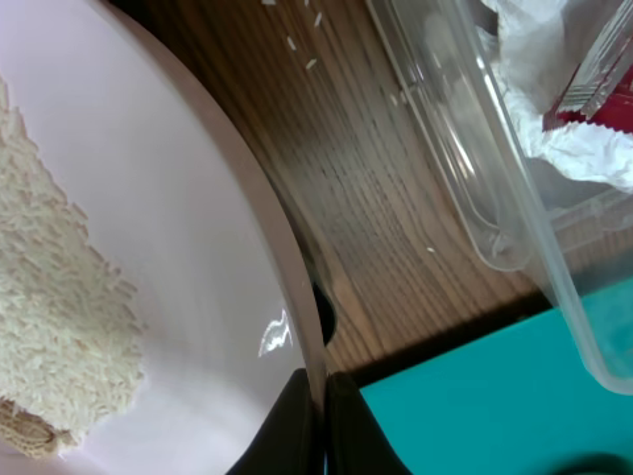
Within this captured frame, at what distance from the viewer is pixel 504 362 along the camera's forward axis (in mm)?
280

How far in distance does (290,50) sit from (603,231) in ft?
0.653

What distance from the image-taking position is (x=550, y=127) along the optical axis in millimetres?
178

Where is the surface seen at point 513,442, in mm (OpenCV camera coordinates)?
(147, 153, 314)

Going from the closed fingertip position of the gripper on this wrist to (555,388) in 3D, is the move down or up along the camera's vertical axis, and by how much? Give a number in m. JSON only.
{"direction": "down", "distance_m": 0.071}

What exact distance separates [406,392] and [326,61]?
0.702ft

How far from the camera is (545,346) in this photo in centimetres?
27.6

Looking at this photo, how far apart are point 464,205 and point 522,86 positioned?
6.9cm

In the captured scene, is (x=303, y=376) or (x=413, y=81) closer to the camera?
(x=303, y=376)

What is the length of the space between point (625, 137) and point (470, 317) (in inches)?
5.16

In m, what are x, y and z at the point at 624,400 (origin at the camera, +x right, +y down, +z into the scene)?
(0.221, 0.117, 0.301)

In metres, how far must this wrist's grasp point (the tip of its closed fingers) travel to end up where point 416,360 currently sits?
0.202

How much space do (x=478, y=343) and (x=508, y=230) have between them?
8.1 cm

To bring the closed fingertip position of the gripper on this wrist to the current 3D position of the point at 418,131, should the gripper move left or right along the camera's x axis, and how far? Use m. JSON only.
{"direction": "right", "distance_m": 0.052}

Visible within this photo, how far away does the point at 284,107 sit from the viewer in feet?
0.692

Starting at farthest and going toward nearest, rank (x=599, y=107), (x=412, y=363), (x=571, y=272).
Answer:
(x=412, y=363) > (x=571, y=272) > (x=599, y=107)

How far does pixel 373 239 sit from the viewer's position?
24.2cm

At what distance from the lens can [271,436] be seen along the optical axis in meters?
0.064

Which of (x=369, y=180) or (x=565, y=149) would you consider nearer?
(x=565, y=149)

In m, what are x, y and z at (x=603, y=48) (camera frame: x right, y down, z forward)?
(0.107, -0.071, 0.157)

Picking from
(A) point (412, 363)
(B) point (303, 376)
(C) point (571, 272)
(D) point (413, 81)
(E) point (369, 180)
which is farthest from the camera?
(A) point (412, 363)

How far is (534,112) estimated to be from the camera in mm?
185

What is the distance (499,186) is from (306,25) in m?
0.126

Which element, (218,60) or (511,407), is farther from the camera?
(511,407)

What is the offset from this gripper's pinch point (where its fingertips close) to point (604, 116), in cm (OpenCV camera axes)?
(10.0, -7.6, 5.2)

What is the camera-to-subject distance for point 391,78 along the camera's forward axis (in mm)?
207

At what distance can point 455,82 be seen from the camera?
18.8cm
